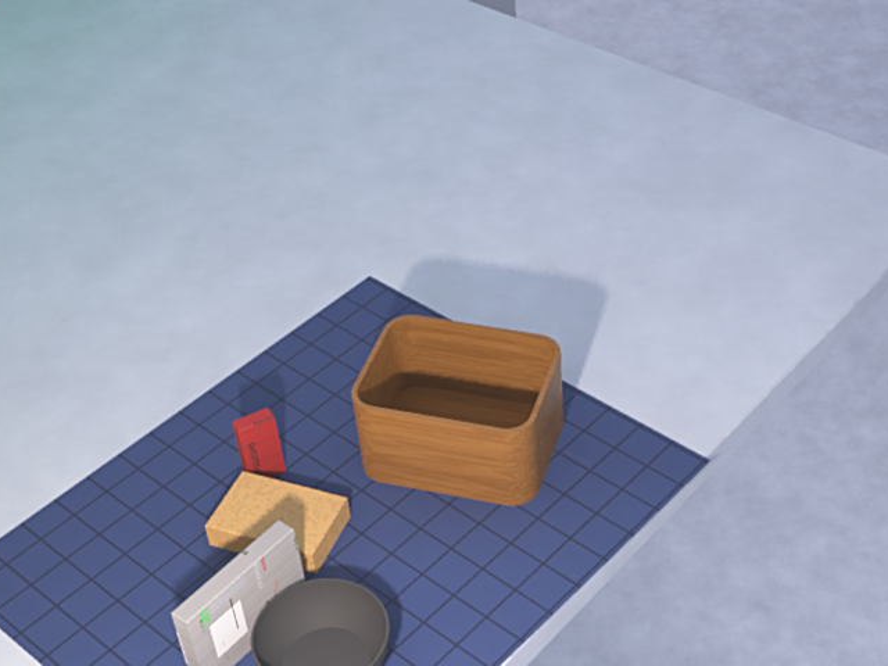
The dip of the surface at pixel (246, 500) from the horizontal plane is 0 degrees.
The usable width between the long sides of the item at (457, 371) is 10.3 centimeters.
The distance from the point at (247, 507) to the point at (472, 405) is 20.6 centimeters.
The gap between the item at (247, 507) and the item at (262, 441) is 0.5 centimeters.
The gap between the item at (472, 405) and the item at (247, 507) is 4.1 centimeters.
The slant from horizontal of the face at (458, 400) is 1 degree.
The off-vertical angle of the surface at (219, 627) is 0 degrees.
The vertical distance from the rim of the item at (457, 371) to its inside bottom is 7.4 centimeters.
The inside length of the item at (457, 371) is 13.6 centimeters.
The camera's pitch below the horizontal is 41 degrees.
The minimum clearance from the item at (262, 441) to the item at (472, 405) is 6.0 centimeters.
